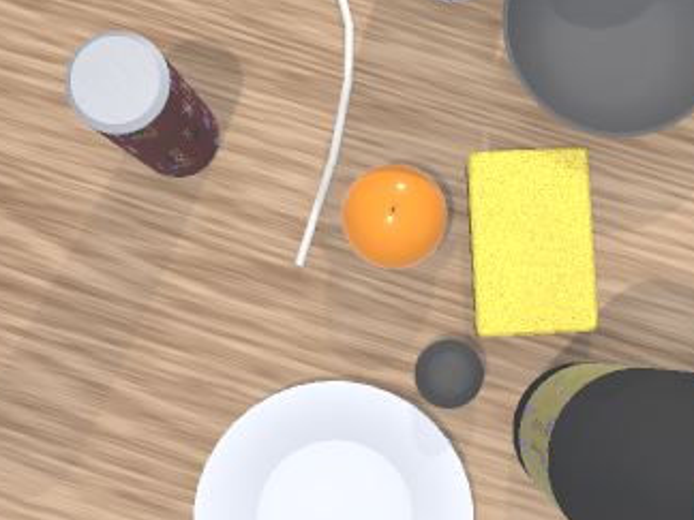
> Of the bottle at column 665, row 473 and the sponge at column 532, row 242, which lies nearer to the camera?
The bottle.
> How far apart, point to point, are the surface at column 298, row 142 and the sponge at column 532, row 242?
roughly 16.3 cm
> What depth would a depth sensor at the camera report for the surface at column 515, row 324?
The camera is 57.7 cm from the surface at column 515, row 324.
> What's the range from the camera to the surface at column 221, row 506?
Maybe 59.2 cm.
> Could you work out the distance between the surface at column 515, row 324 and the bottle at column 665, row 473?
Somewhere around 25.7 cm.
